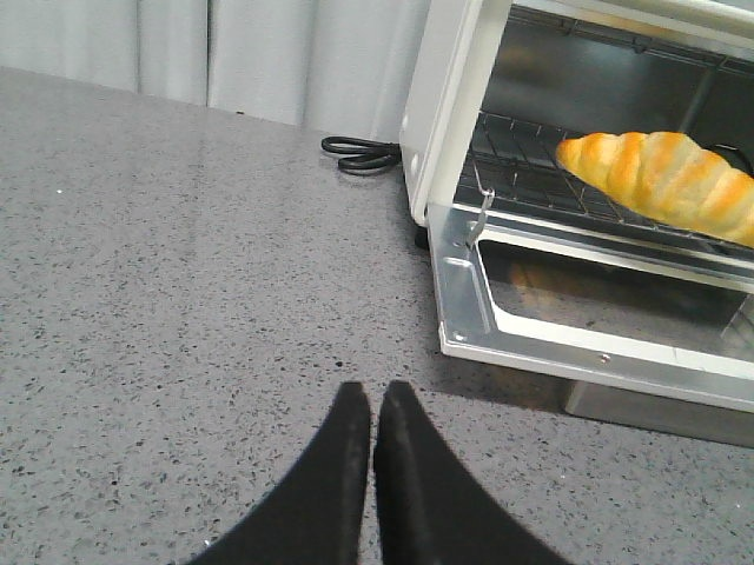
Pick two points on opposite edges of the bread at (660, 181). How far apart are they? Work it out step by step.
Real size ≈ 5.8 cm
Edge pixels: (649, 216), (676, 133)
Size in the image = √((676 - 649)² + (216 - 133)²) = 87 px
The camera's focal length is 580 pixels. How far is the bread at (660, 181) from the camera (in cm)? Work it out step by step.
Depth = focal length × real size / size in the image = 580 × 5.8 / 87 = 38.7 cm
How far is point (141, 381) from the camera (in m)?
0.267
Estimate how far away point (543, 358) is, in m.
0.285
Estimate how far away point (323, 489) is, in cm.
7.5
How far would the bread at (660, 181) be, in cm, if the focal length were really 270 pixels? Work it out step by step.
Depth = focal length × real size / size in the image = 270 × 5.8 / 87 = 18.0 cm
